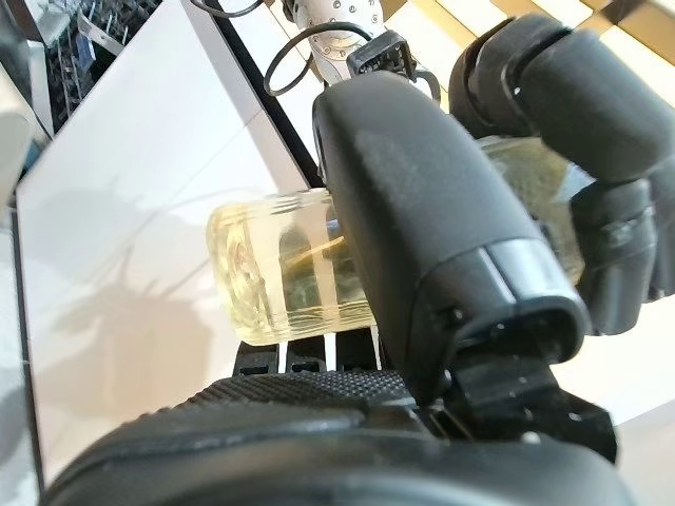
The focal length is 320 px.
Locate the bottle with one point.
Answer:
[281, 276]

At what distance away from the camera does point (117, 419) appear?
0.539 meters

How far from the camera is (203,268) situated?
1.551 ft
